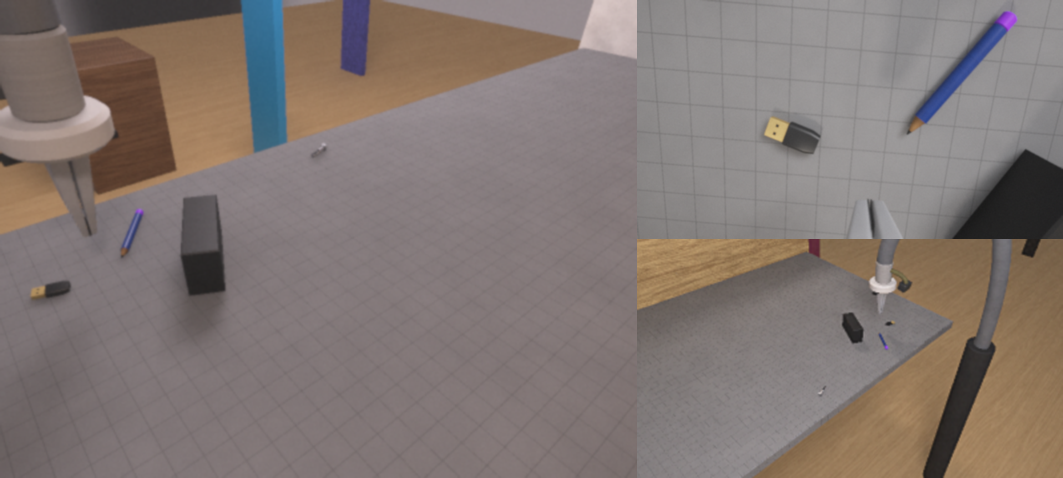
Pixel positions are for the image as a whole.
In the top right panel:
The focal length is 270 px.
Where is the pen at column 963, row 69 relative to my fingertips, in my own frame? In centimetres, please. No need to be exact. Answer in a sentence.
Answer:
To touch the pen at column 963, row 69, the robot must shift its gripper 5cm right, 6cm up and 5cm forward.
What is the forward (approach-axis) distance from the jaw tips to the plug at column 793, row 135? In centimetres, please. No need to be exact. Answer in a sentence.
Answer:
Ignoring sideways offset, the plug at column 793, row 135 is ahead of the fingertips along the gripper's axis by 5cm.
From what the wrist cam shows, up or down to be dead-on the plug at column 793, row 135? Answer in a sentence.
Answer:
To point straight at the plug at column 793, row 135, the robot's hand shifts in its camera picture up.
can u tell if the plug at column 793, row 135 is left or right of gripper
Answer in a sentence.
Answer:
To center on the plug at column 793, row 135, the arm must translate left.
